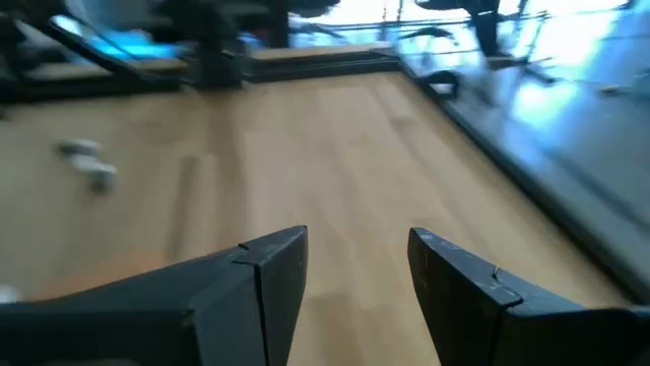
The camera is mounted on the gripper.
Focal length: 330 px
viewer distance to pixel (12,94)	55.8 centimetres
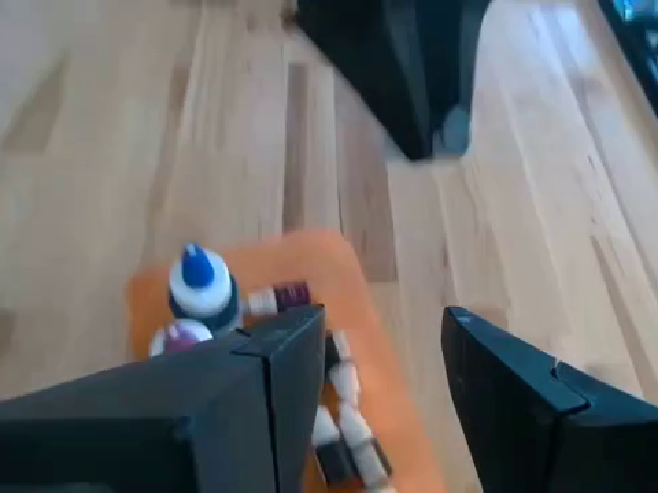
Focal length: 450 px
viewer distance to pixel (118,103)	37.8 centimetres
